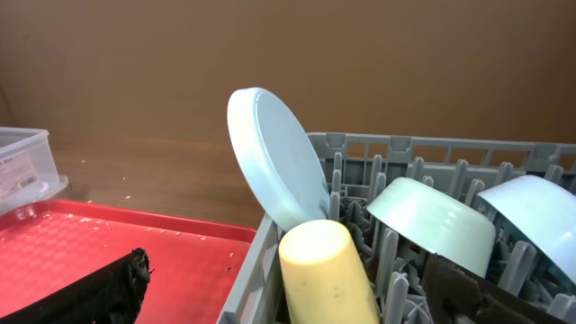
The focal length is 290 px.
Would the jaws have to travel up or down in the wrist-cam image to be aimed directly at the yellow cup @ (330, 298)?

In the picture, down.

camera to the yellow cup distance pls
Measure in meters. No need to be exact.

It's 0.21 m away.

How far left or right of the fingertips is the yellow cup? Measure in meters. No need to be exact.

For the yellow cup: 0.03 m right.

